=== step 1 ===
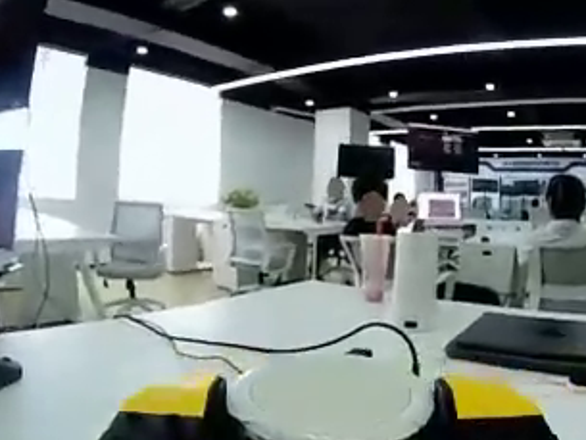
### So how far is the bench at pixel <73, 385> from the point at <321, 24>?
423 centimeters

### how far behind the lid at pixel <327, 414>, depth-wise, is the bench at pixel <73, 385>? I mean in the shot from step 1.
40 centimeters

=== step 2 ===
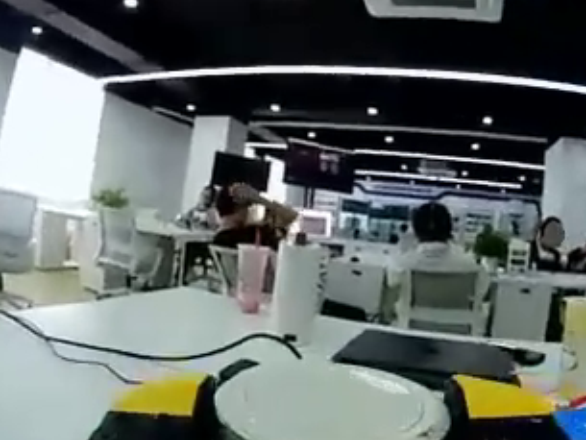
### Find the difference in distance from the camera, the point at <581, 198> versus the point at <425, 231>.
224 centimeters

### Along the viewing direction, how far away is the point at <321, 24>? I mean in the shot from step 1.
396 centimeters

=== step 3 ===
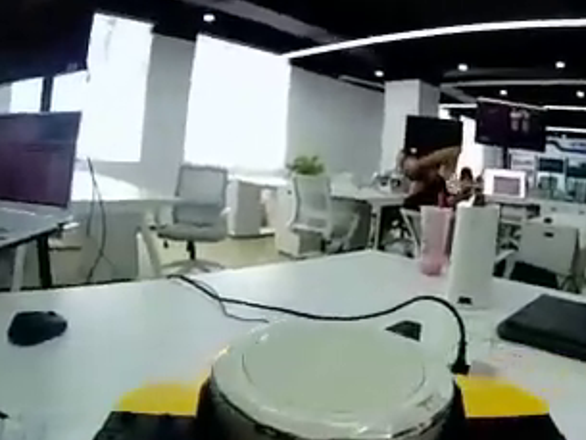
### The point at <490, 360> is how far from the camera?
53 centimeters

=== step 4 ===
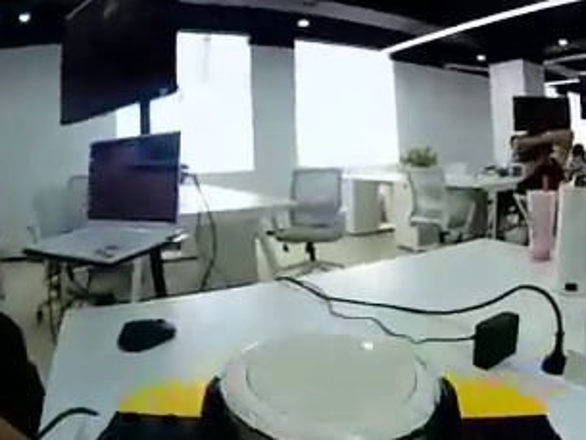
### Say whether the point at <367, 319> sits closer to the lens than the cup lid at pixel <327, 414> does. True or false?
false

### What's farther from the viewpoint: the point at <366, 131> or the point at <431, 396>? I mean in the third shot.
the point at <366, 131>

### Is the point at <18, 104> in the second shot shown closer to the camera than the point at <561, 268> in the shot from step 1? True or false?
false

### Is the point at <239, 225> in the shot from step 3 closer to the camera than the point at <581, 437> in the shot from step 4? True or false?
false

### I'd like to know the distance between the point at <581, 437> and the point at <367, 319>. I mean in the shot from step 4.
42 centimeters

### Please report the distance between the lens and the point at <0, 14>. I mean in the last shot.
318 centimeters

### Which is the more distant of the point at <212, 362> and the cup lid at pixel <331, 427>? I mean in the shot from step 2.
the point at <212, 362>

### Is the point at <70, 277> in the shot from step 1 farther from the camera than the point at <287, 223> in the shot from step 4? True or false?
false

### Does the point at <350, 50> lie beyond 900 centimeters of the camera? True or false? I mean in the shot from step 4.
false

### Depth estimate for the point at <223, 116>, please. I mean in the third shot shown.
533 centimeters

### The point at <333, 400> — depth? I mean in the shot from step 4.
9 centimeters

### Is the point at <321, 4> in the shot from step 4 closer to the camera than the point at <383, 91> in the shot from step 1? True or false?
true

